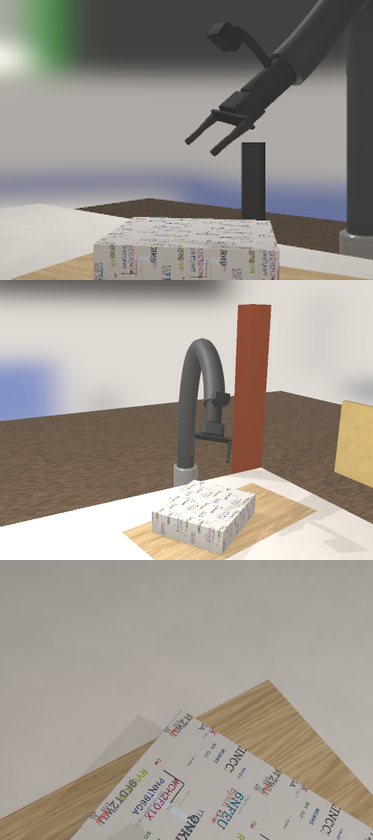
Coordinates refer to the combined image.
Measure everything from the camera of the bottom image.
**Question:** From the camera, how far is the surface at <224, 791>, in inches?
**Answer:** 11.3 inches

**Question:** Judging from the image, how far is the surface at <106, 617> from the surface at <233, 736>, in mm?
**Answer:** 217 millimeters

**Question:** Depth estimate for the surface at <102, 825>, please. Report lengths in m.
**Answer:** 0.266 meters

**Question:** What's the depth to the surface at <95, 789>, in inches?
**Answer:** 13.6 inches

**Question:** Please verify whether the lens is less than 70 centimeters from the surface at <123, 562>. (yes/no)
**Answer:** yes

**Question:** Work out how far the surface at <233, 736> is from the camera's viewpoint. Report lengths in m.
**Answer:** 0.389 meters

